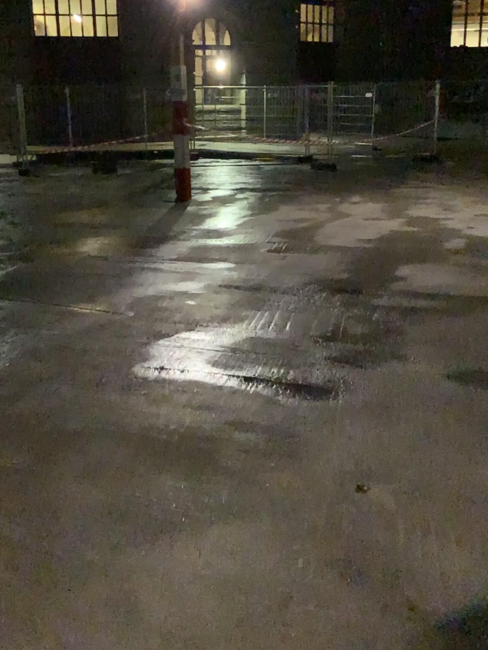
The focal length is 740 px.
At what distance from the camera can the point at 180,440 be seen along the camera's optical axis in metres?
3.07

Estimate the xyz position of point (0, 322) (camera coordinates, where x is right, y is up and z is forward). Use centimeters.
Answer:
(-154, 1, 468)

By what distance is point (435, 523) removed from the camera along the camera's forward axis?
2.45m

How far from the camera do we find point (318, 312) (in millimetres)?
4952

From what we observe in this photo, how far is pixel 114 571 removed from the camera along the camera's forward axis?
86.8 inches

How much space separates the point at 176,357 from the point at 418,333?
1509 millimetres

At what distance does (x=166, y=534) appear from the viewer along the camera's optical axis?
2.40 meters

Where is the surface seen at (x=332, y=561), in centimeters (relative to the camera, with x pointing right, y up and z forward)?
(26, -70, 225)

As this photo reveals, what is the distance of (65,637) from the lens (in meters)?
1.95

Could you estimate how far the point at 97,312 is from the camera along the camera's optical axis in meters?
4.93

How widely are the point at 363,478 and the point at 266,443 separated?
0.46m

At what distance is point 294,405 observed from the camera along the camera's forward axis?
3431 millimetres

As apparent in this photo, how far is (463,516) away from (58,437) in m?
1.61

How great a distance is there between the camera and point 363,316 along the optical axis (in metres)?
4.87

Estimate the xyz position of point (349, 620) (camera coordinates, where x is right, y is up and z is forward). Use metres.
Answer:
(0.28, -0.78, 2.00)
